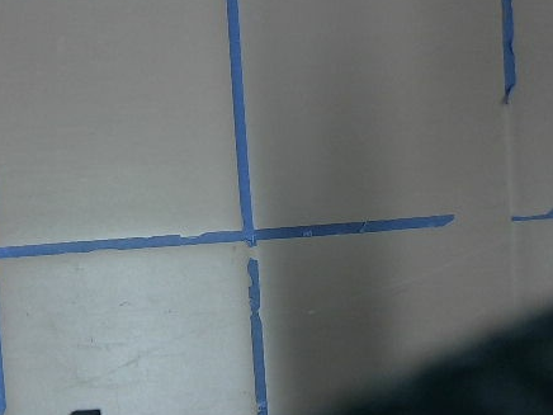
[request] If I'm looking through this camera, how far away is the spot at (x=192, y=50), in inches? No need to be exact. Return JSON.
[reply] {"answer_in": 21}
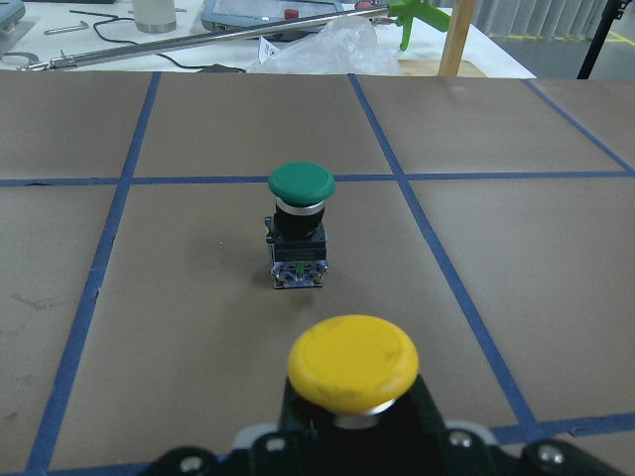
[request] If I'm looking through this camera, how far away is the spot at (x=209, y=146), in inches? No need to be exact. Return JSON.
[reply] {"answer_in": 17}
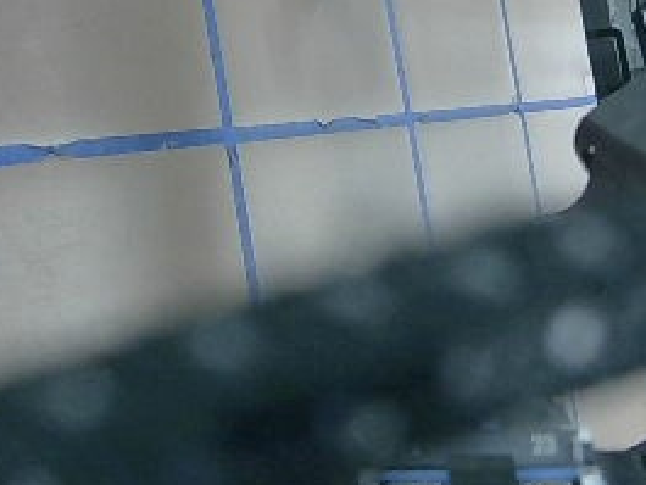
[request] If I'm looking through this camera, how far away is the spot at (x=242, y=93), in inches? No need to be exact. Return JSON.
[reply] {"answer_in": 28}
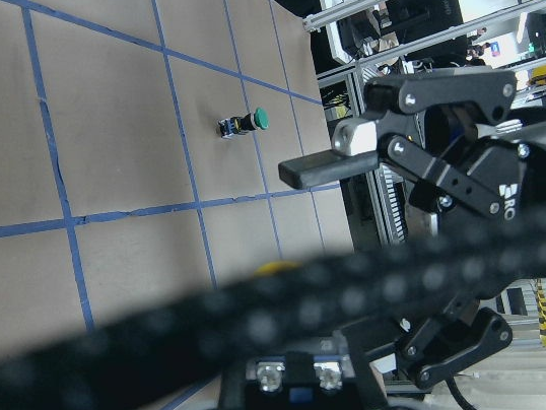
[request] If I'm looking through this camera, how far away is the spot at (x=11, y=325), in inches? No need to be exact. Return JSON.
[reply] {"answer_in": 16}
